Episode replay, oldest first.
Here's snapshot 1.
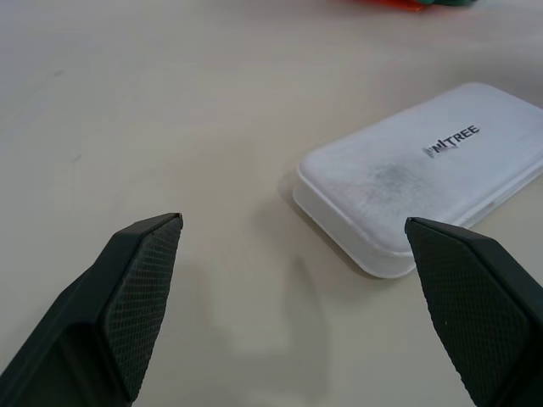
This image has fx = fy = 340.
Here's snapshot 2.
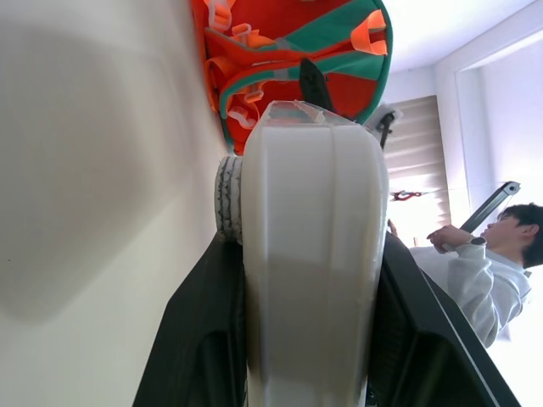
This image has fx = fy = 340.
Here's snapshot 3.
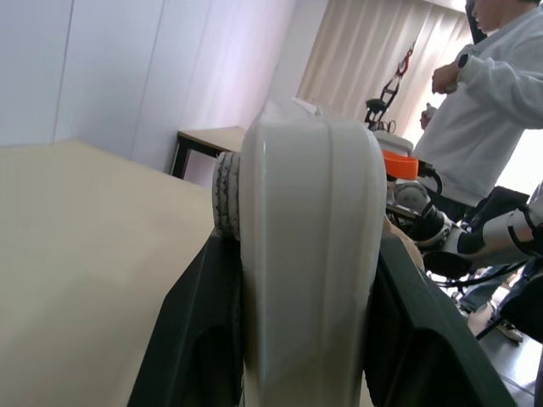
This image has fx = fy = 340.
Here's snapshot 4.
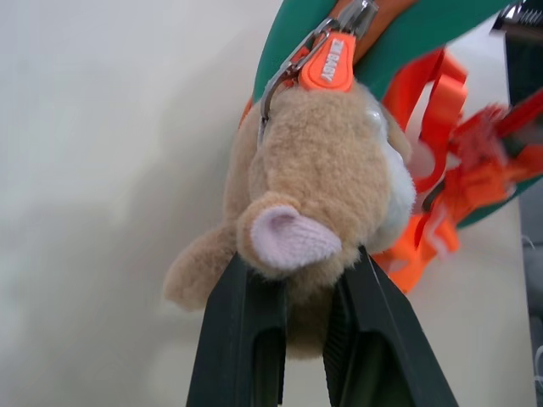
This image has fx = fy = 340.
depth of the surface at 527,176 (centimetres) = 21.1
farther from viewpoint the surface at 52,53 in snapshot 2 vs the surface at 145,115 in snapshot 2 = surface at 145,115 in snapshot 2
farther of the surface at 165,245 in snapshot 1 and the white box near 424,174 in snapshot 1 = white box near 424,174 in snapshot 1
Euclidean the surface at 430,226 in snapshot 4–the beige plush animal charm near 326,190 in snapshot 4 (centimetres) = 20.5
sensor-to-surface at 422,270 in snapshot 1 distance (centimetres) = 9.4
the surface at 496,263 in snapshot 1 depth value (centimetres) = 6.8
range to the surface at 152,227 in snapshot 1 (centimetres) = 8.2
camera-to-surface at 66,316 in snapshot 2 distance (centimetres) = 9.8
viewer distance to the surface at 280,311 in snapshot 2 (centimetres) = 6.2
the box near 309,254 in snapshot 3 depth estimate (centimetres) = 6.3
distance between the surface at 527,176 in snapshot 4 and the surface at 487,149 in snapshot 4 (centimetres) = 2.9
